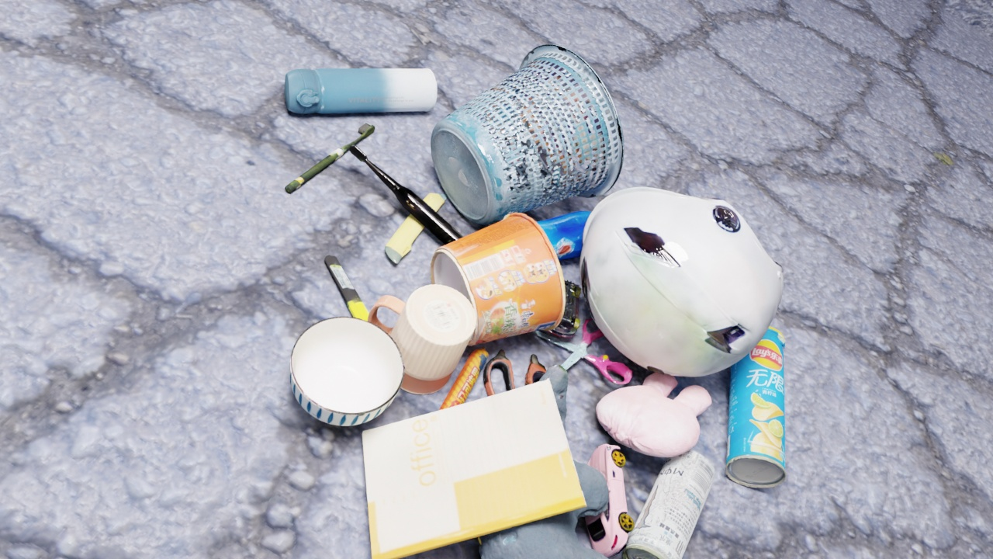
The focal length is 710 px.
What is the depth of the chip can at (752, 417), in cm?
92.0
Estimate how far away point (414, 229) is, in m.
0.939
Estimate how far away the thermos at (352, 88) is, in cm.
103.1
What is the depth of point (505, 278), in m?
0.793
